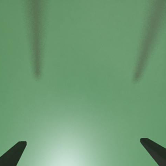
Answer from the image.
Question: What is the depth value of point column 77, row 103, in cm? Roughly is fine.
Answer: about 14cm

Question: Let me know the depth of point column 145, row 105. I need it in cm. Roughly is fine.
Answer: about 15cm

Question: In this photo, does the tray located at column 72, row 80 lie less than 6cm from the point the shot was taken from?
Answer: no

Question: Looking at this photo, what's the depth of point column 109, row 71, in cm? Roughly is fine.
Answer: about 14cm

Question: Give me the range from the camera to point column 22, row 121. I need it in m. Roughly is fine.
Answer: about 0.14m

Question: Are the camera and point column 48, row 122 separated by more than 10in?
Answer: no

